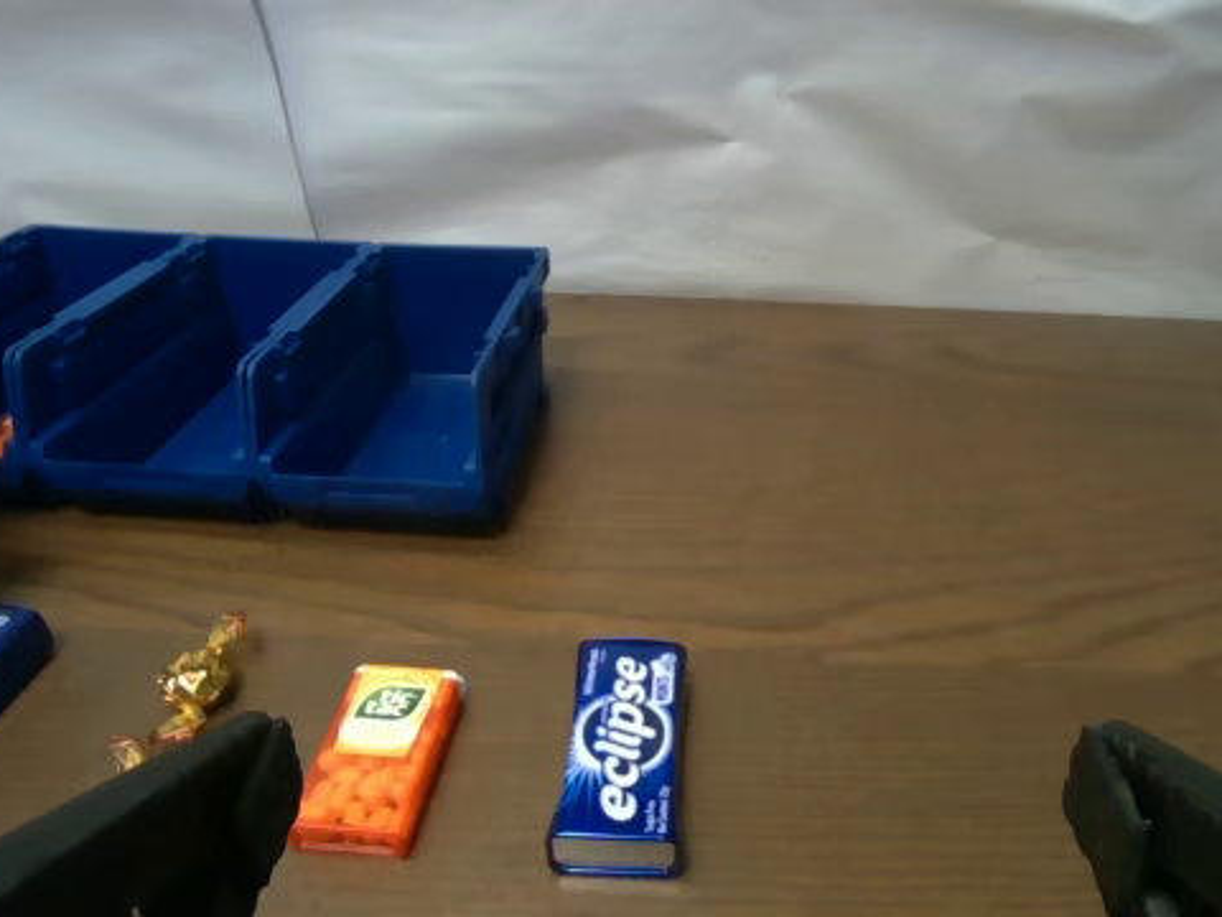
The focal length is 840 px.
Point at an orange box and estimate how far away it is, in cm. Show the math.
Pixel: (370, 775)
Edge pixels: (343, 851), (410, 667)
Apparent size = √((410 − 343)² + (851 − 667)²) = 196 px
Physical size ≈ 6.2 cm
Distance = focal length × physical size ÷ apparent size = 840 × 6.2 ÷ 196 = 26.6 cm
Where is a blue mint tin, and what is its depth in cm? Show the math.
Pixel: (612, 831)
Edge pixels: (570, 757), (682, 759)
Apparent size = √((682 − 570)² + (759 − 757)²) = 112 px
Physical size ≈ 3.5 cm
Distance = focal length × physical size ÷ apparent size = 840 × 3.5 ÷ 112 = 26.2 cm
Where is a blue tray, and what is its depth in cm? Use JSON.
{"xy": [301, 329], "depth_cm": 36.9}
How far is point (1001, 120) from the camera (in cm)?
52.6
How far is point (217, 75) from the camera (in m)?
0.528
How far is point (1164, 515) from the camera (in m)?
0.410
